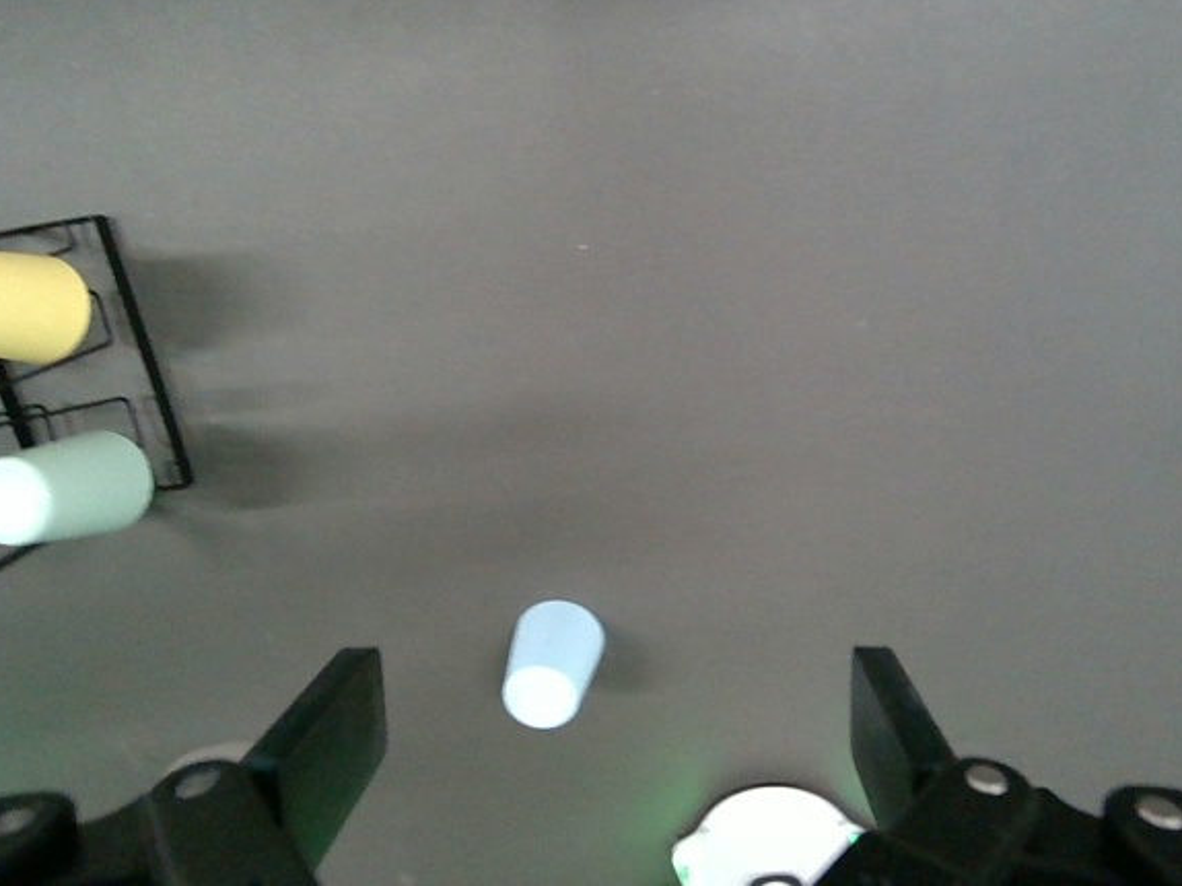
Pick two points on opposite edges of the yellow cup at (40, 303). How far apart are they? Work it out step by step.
Actual size ≈ 7.2 cm
Endpoints: (40, 256), (40, 363)
Size in pixels = 363 - 256 = 107 px
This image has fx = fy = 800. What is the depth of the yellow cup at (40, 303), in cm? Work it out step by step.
Depth = focal length * actual size / size in pixels = 800 * 7.2 / 107 = 53.8 cm
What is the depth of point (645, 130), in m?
0.566
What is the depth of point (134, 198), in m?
0.601
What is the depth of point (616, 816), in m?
0.753
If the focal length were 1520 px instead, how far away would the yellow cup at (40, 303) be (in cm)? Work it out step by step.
Depth = focal length * actual size / size in pixels = 1520 * 7.2 / 107 = 102.3 cm
